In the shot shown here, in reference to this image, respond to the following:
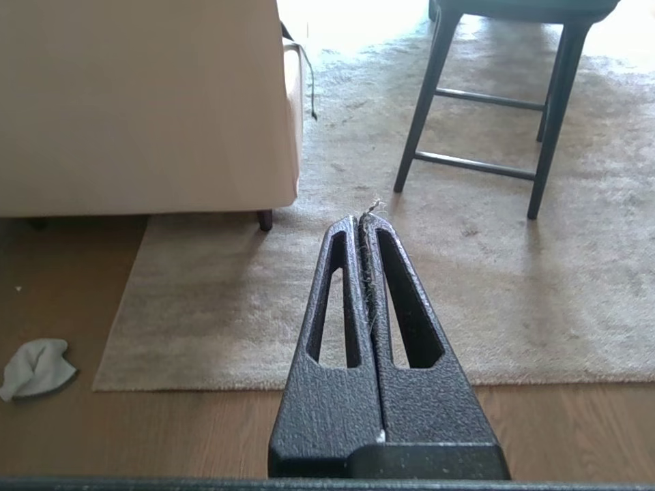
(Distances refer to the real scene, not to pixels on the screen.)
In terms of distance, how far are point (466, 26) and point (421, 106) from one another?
3.601ft

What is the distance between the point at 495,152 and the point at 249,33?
924 mm

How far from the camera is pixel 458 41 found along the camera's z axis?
1.852m

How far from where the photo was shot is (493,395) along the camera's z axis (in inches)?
35.21

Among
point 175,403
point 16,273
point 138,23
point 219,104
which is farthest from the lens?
point 16,273

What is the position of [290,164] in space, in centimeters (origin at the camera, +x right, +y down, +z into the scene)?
(-8.3, -17.7, 96.7)

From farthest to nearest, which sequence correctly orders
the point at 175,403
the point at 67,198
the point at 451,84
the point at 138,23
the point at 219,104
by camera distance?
1. the point at 451,84
2. the point at 67,198
3. the point at 175,403
4. the point at 219,104
5. the point at 138,23

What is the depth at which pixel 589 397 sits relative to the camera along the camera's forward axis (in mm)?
890

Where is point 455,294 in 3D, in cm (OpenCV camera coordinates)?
(30.4, 11.9, 104.9)

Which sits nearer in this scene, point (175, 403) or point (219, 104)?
point (219, 104)

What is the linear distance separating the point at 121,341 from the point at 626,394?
3.575 feet

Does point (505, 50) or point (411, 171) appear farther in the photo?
point (505, 50)

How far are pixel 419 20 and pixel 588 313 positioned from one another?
5.117ft

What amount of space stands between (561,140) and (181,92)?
46.62 inches

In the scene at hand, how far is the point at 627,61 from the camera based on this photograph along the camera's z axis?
5.633ft

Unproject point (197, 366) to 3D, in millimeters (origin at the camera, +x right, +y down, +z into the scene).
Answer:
(-284, 264, 948)

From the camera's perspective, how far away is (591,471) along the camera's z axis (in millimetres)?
807

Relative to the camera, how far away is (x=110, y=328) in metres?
1.020

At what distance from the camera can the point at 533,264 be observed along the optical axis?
43.30 inches

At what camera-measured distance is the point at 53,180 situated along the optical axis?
3.188 ft

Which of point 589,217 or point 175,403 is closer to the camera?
point 175,403

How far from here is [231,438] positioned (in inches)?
33.80

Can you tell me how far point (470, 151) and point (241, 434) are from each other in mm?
1057
